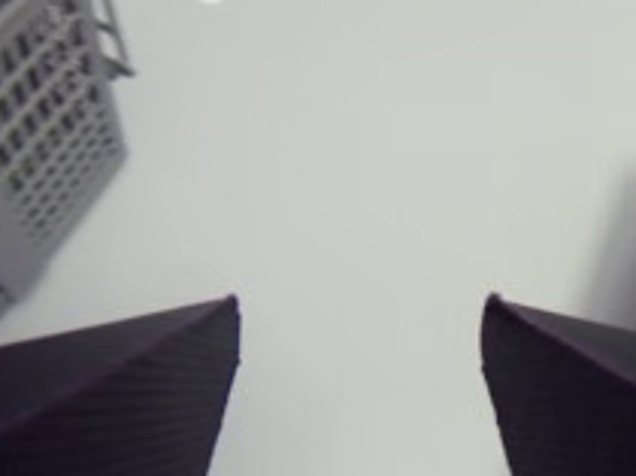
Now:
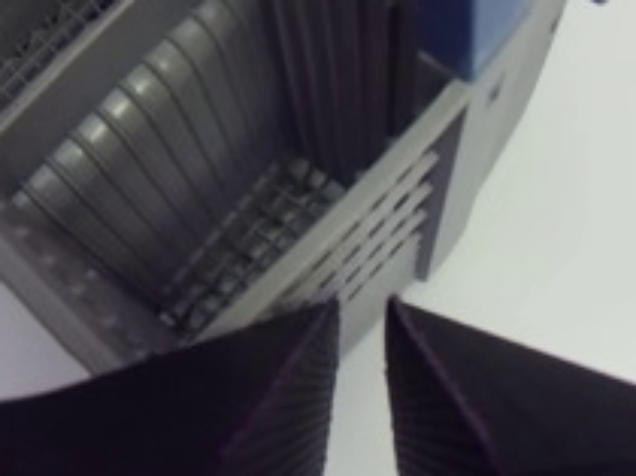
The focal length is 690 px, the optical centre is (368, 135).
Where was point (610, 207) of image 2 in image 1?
hidden
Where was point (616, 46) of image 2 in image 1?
[139, 196]
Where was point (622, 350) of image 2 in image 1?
hidden
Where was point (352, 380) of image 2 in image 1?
out of view
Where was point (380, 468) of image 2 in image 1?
out of view
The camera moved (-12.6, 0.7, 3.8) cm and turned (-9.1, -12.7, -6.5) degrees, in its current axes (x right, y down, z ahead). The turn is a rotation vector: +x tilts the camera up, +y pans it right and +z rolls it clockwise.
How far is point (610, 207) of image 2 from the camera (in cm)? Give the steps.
Same point in image 1: hidden, so can't triangulate
Depth by eye: about 21.8 cm
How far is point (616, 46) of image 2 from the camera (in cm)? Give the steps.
Same point in image 1: (139, 196)
Lens distortion: too large to triangulate
Depth by eye: about 24.7 cm
